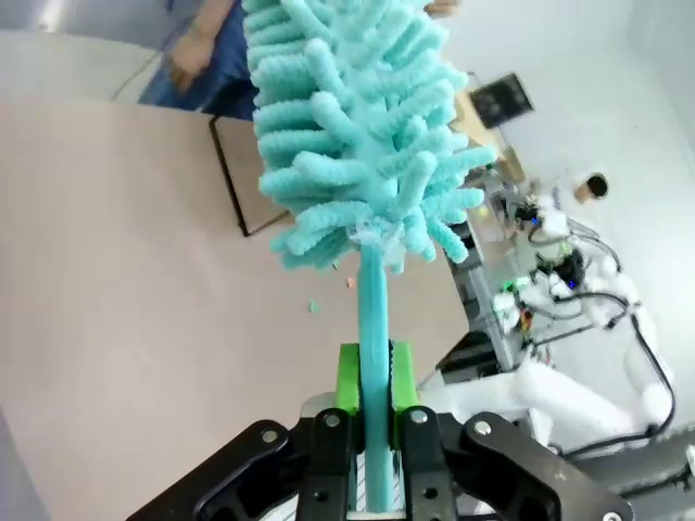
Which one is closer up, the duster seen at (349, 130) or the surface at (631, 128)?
The duster seen at (349, 130)
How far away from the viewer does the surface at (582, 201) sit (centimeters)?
301 cm
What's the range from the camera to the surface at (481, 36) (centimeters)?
247 cm
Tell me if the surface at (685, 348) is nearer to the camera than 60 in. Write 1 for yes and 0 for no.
0
